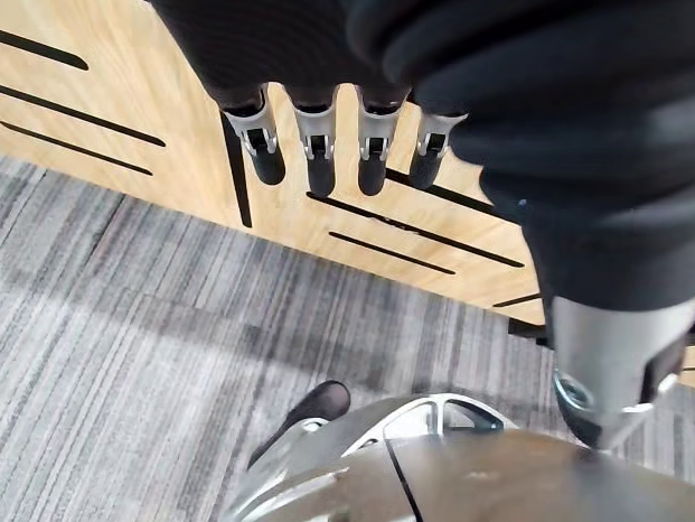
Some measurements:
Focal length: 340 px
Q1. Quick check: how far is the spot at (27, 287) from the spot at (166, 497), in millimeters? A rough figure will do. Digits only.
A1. 427

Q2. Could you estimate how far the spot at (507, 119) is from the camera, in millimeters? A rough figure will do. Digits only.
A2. 56

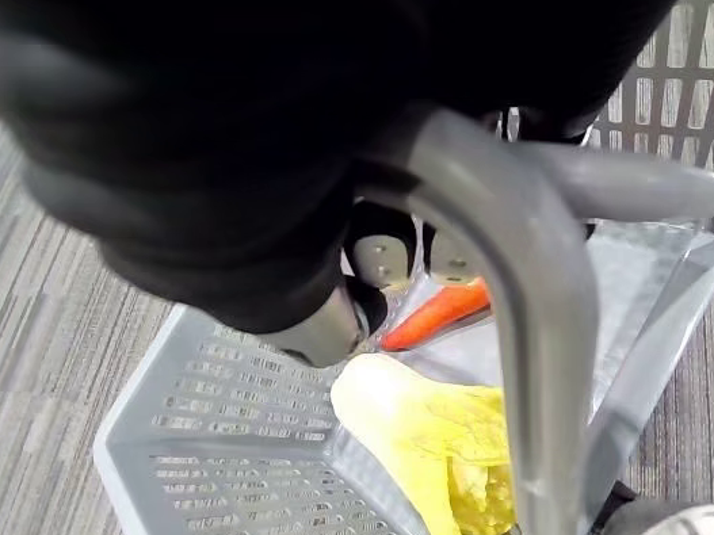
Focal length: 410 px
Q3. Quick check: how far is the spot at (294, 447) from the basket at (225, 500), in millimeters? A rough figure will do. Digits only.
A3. 94

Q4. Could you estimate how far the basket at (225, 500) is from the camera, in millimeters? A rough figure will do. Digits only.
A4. 253

